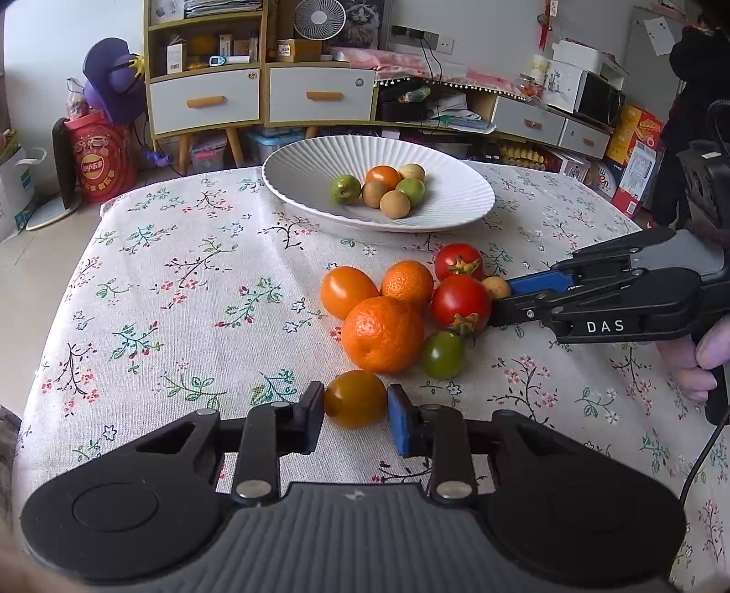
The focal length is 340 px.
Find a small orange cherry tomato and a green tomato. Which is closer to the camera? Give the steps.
Small orange cherry tomato: pixel (355, 399), depth ≈ 14.1 cm
Green tomato: pixel (443, 355), depth ≈ 17.2 cm
Depths: 14.1 < 17.2
Closer to the camera: small orange cherry tomato
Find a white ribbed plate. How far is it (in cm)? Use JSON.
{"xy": [297, 182], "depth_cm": 28.3}
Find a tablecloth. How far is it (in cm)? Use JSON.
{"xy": [183, 296], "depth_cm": 21.2}
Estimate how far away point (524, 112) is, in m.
1.17
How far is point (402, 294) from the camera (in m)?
0.20
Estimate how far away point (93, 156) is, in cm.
81.7
